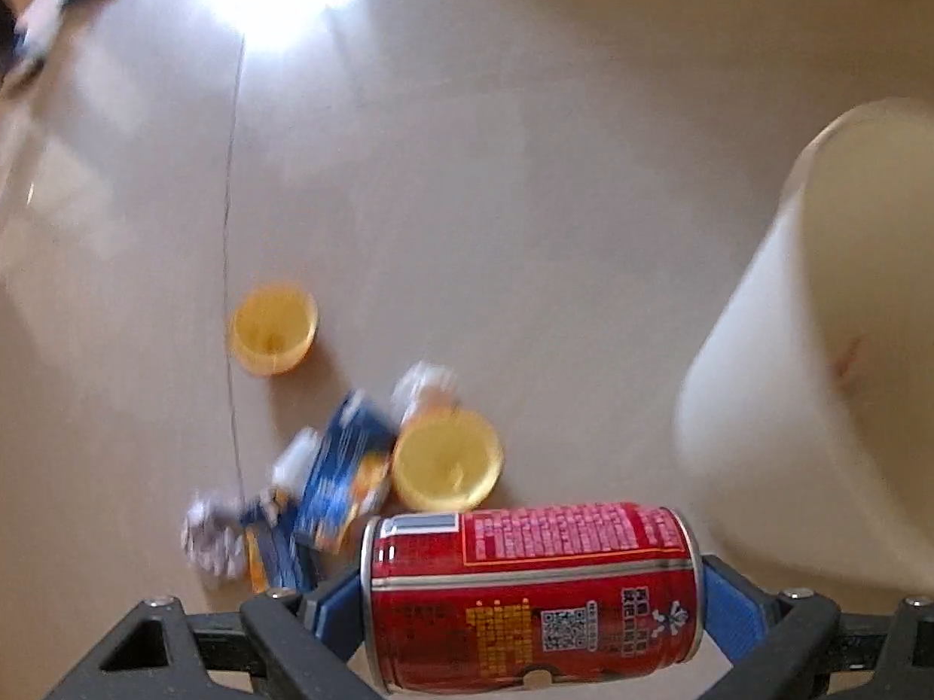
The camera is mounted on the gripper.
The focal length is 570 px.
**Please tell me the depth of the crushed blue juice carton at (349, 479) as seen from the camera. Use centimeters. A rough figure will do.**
Looks like 39 cm.

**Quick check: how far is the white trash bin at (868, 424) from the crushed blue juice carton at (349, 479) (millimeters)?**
Looks like 407 mm.

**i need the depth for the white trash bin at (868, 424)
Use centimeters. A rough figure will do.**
It's roughly 41 cm from the lens.

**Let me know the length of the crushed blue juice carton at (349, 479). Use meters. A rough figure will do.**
It comes to about 0.11 m.

